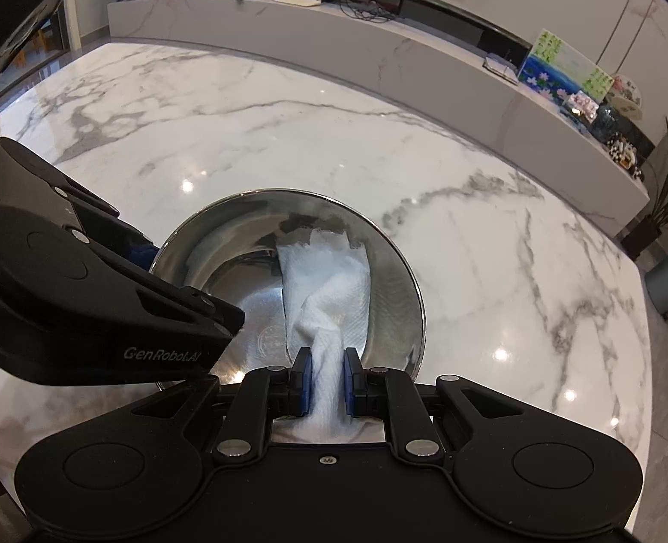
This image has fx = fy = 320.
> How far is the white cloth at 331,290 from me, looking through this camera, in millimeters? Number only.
154
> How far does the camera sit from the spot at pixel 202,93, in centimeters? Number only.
34.7
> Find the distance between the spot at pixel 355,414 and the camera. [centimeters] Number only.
9.9
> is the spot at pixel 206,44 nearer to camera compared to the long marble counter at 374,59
no
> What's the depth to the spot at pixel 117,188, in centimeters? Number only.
24.4
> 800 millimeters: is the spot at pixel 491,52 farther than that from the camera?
yes
